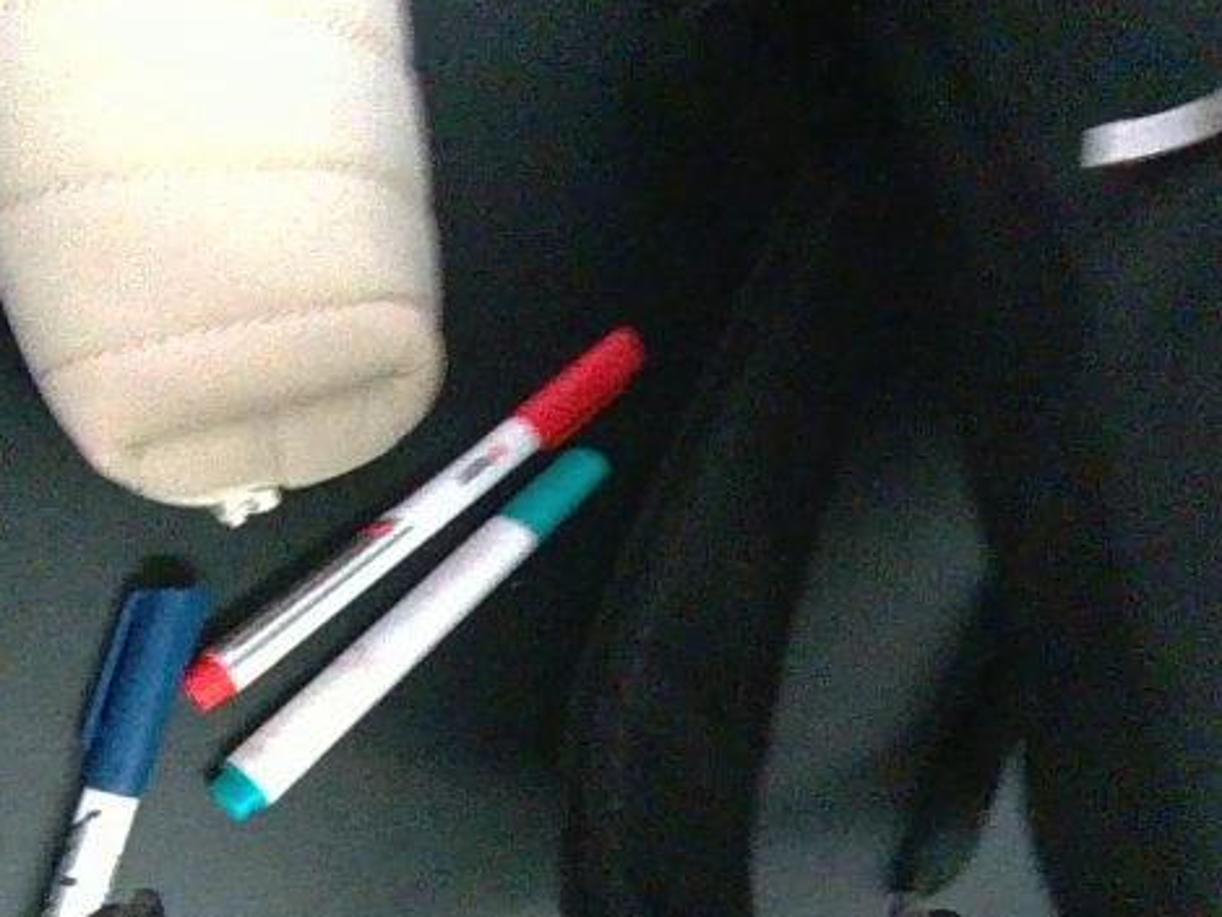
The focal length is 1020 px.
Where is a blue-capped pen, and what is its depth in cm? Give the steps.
Location: (157, 634)
Edges: (86, 758), (147, 780)
Apparent span = √((147 - 86)² + (780 - 758)²) = 65 px
Real span ≈ 1.2 cm
Distance = focal length × real span / apparent span = 1020 × 1.2 / 65 = 18.8 cm
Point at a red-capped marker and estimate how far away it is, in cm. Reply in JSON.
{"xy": [603, 373], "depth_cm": 26.3}
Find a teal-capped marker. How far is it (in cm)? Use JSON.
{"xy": [272, 759], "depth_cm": 21.0}
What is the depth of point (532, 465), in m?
0.258
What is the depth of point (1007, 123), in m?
0.177
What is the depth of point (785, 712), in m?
0.315
